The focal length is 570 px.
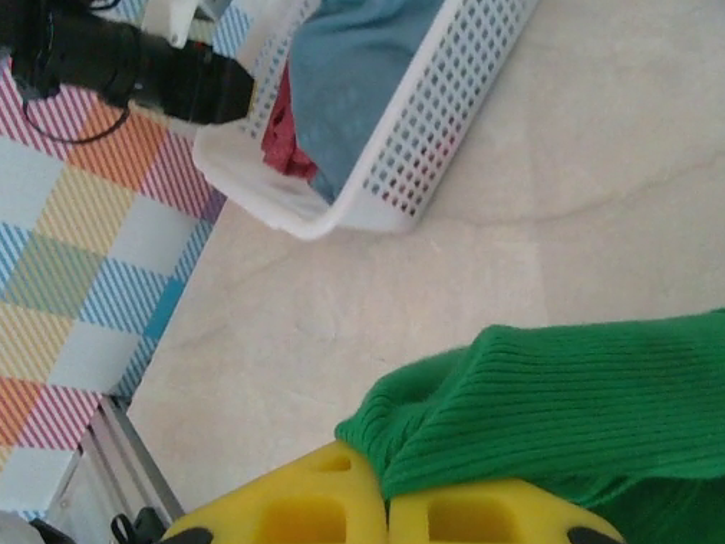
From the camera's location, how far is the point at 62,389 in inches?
28.26

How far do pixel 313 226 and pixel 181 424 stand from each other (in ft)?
1.078

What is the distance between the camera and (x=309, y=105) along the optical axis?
1.601 ft

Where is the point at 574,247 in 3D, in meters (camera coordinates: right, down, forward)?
(0.134, -0.015, 0.352)

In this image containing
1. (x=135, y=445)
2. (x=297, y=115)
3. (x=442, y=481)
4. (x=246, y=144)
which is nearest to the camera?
(x=442, y=481)

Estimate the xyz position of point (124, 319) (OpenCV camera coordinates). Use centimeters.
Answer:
(-30.7, 6.1, 73.7)

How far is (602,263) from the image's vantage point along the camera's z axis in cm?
33.6

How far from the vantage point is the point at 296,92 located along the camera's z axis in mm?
496

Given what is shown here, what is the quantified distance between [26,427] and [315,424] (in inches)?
17.72

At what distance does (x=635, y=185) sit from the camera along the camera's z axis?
33.6cm

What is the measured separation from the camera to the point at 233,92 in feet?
1.598

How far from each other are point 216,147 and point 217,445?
0.942ft

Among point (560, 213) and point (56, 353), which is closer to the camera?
point (560, 213)

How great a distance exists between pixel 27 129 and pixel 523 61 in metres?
0.511

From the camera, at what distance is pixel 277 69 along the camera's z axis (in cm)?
56.2

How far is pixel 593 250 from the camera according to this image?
34.2 cm

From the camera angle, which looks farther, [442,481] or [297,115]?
[297,115]

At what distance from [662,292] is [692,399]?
9.57 inches

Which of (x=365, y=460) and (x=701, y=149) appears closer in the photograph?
(x=365, y=460)

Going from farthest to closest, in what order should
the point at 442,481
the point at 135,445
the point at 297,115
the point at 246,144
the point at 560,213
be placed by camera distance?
1. the point at 135,445
2. the point at 246,144
3. the point at 297,115
4. the point at 560,213
5. the point at 442,481

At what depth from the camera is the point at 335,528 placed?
0.072 m

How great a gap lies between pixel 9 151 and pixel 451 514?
66.9cm

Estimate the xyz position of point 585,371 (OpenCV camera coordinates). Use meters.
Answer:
(0.034, 0.015, 0.086)
